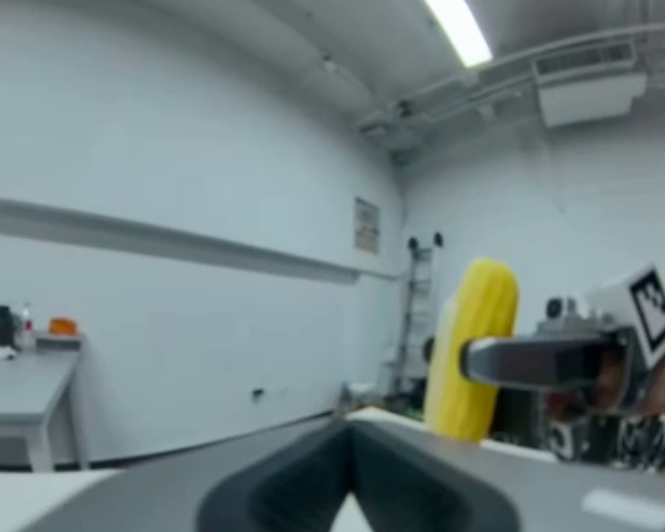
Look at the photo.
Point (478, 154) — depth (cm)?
273.6 cm
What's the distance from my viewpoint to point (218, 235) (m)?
1.699 m
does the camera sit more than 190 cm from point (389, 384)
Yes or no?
yes
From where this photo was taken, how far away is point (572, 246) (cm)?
194.1 cm
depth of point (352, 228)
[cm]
266.1 cm
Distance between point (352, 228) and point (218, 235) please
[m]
1.365 m
